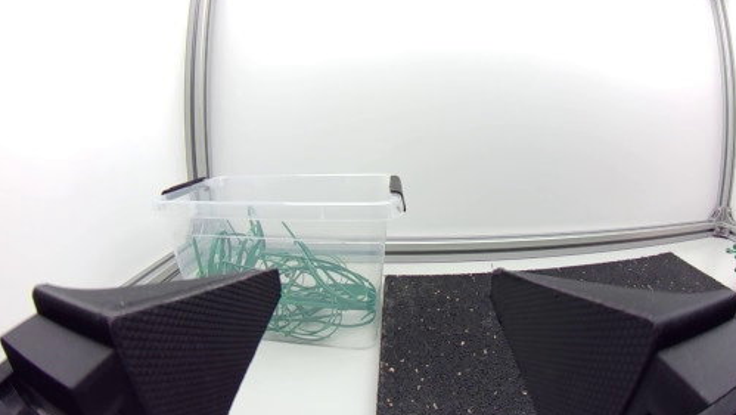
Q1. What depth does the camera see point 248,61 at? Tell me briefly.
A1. The camera is 591 millimetres from point 248,61.

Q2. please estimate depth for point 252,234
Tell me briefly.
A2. Looks like 328 millimetres.

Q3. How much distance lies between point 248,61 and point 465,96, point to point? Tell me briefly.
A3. I'd say 430 millimetres.

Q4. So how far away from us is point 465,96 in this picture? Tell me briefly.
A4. It's 581 millimetres away.

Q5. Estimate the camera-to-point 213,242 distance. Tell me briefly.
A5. Roughly 339 millimetres.

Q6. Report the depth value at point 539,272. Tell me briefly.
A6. The depth is 493 millimetres.

